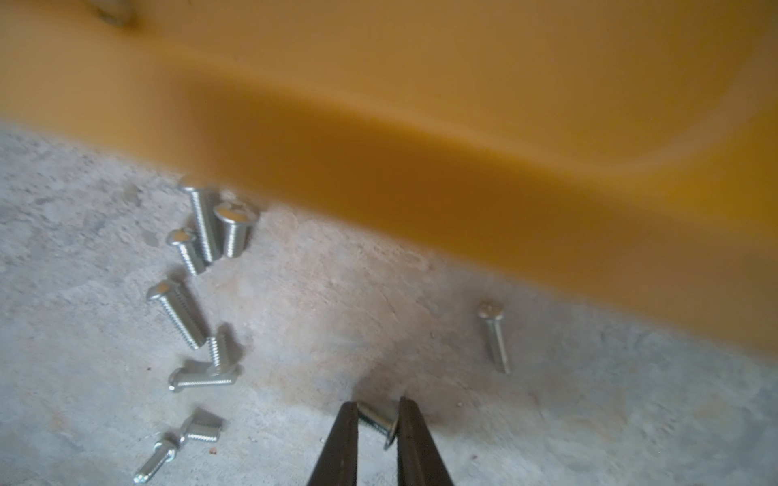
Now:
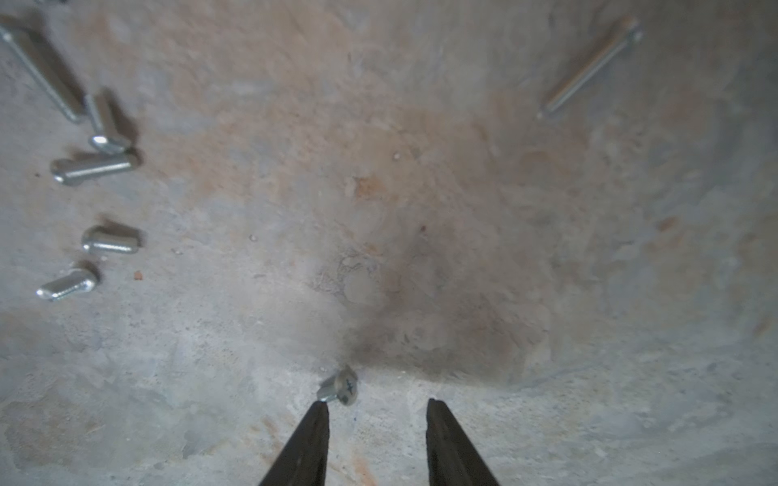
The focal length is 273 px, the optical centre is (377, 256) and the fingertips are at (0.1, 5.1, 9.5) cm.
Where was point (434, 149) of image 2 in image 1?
[493, 404]
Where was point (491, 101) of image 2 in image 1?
[546, 379]
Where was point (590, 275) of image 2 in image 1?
out of view
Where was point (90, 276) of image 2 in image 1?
[172, 447]
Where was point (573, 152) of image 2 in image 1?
[614, 424]
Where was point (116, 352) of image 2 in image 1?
out of view
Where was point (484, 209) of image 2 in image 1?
[530, 452]
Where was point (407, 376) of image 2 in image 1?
out of view
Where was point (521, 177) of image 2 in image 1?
[566, 435]
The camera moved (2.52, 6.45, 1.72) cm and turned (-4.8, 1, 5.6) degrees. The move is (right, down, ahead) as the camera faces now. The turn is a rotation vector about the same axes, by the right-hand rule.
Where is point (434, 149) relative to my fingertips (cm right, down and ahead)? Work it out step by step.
In image 1: (493, 404)
Lens distortion: small, but non-square pixels can throw off triangulation
Depth ≈ 8.0 cm
Right of the camera ≈ 1.7 cm
Down from the camera ≈ -2.9 cm
Offset = (right, down, depth) − fingertips = (1.7, -2.9, 8.0) − (0.1, 5.1, 9.5) = (1.6, -8.0, -1.5) cm
Between the fingers? no
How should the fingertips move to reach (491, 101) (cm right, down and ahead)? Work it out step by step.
In image 1: (546, 379)
Lens distortion: small, but non-square pixels can throw off triangulation
Depth ≈ 7.5 cm
Right of the camera ≈ 3.2 cm
Down from the camera ≈ -4.0 cm
Offset = (right, down, depth) − fingertips = (3.2, -4.0, 7.5) − (0.1, 5.1, 9.5) = (3.1, -9.1, -2.0) cm
Between the fingers? no
